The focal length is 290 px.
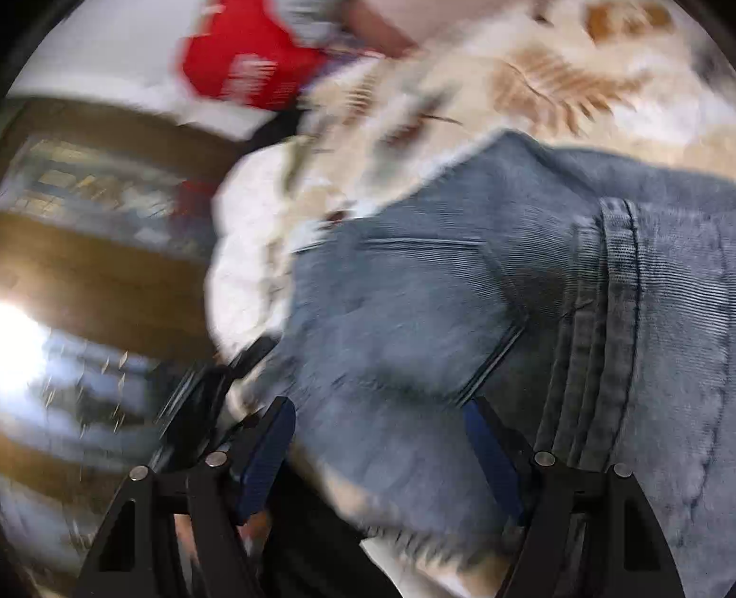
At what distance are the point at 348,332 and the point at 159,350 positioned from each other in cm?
104.9

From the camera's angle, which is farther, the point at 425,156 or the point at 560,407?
the point at 425,156

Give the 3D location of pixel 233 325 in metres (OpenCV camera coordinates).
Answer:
(-0.259, 0.047, 0.518)

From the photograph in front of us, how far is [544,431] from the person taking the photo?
0.108 meters

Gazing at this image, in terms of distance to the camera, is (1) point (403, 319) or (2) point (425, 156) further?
(2) point (425, 156)

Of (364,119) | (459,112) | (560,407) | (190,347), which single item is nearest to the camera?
(560,407)

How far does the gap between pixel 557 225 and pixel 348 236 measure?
16.2 centimetres

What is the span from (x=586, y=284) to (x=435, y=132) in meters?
0.214

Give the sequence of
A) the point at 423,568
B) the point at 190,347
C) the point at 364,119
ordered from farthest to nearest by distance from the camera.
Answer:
the point at 190,347 > the point at 364,119 > the point at 423,568

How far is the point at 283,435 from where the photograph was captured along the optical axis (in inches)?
3.78

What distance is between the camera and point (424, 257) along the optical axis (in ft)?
0.620

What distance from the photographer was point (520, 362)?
13.1 centimetres

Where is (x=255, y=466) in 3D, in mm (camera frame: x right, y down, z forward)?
(-34, 48, 71)

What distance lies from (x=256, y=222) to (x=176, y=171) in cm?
78.6

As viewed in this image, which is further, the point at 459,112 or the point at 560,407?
the point at 459,112

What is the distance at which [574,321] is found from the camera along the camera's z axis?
0.113 meters

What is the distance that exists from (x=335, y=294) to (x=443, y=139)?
175 mm

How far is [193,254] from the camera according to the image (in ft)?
3.270

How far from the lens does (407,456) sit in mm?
153

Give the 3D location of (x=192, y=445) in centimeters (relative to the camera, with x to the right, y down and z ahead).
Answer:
(-13.9, 11.1, 17.6)

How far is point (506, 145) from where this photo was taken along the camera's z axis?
0.157 metres

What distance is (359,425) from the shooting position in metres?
0.183

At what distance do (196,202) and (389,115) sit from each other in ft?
3.219
